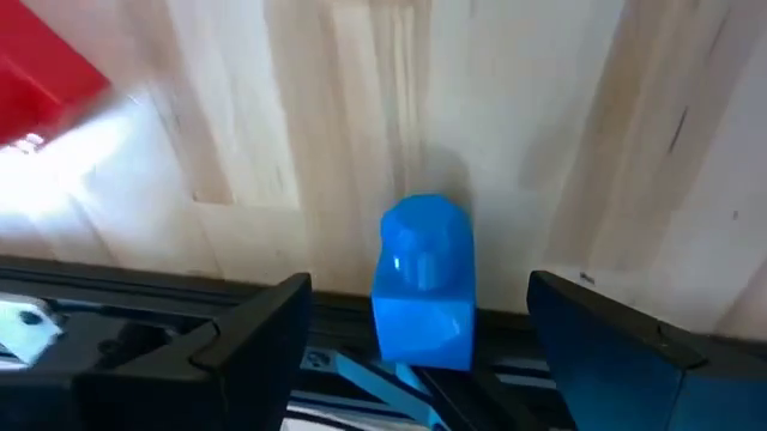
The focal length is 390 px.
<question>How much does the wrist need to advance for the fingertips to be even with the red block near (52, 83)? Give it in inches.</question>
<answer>Roughly 0.8 inches.</answer>
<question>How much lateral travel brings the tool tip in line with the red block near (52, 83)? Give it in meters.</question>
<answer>Left 0.106 meters.</answer>
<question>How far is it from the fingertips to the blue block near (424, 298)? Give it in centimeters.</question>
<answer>Roughly 0.8 centimeters.</answer>
